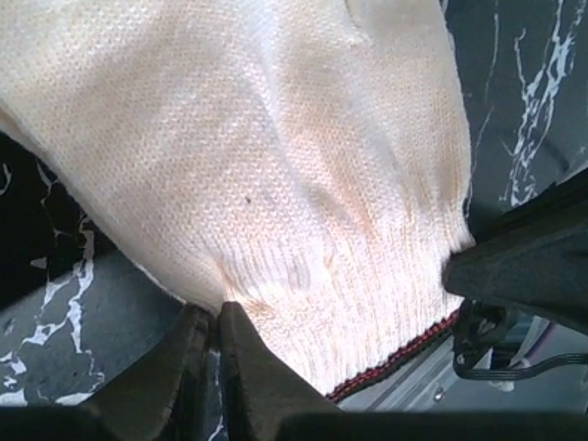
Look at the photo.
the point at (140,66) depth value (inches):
4.9
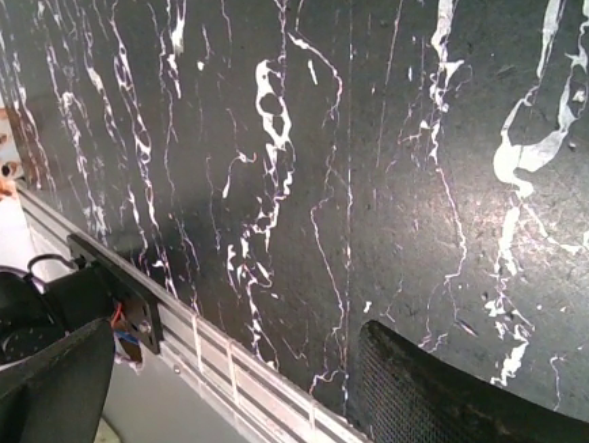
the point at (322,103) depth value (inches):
9.7
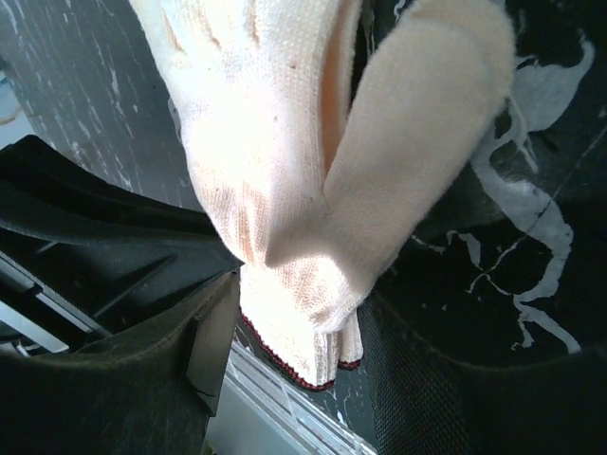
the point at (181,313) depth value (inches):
3.8
